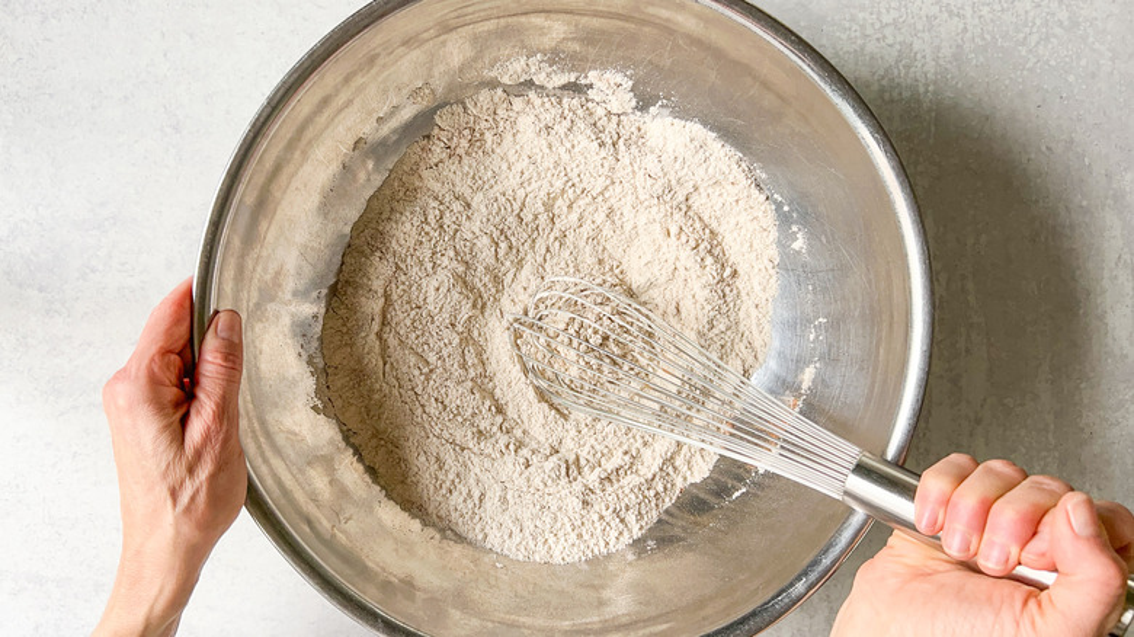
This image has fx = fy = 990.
**Distance from camera to the spot at pixel (656,269) minus distance to the spot at pixel (191,314): what is it? Use a full sentence.**
Along the optical axis, the spot at pixel (656,269) is offset behind the spot at pixel (191,314) by 7.0 cm.

**i need the depth for the whisk wire loop
Use a full sentence.**
The whisk wire loop appears at a camera distance of 45.6 cm.

**how far between the whisk wire loop near (666,383) and the spot at pixel (566,172)
Use a full sentence.**
The vector from the whisk wire loop near (666,383) to the spot at pixel (566,172) has a length of 10.6 cm.

**How far is the spot at pixel (816,165) away from the spot at pixel (656,269)? Use a full sentence.**
From the spot at pixel (816,165) to the spot at pixel (656,269) it is 8.3 cm.

**Is distance camera to the spot at pixel (566,172) smaller than 20 cm? Answer yes or no.**
No.

**Let me know the depth of the spot at pixel (816,165). Tell me briefly.**
The spot at pixel (816,165) sits 42.9 cm from the camera.

